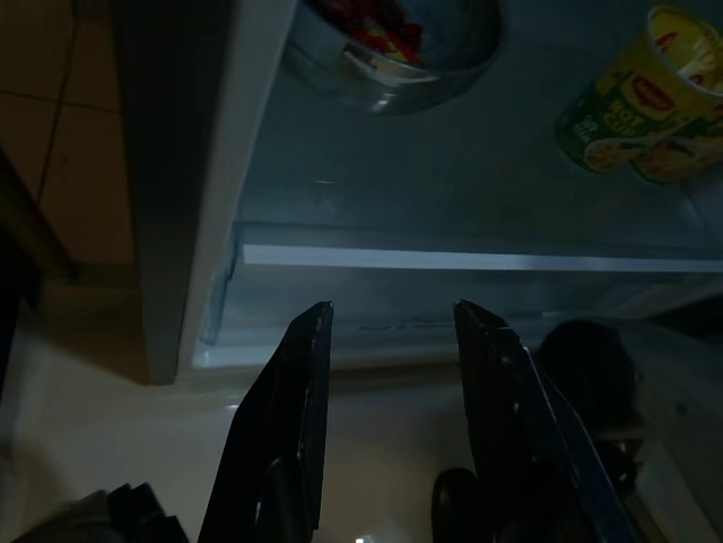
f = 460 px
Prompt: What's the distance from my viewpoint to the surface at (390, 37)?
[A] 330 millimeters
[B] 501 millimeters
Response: [A] 330 millimeters

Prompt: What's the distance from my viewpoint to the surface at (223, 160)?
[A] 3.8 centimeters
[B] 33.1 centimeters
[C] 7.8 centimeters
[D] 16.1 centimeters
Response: [D] 16.1 centimeters

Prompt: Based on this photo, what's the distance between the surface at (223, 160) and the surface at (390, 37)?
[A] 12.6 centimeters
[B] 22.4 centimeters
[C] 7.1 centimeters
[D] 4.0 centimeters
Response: [B] 22.4 centimeters

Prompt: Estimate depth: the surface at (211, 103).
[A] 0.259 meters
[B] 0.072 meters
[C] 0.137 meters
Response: [C] 0.137 meters

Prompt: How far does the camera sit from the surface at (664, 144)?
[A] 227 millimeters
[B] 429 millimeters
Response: [B] 429 millimeters

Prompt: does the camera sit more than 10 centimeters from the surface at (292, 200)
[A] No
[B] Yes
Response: [B] Yes

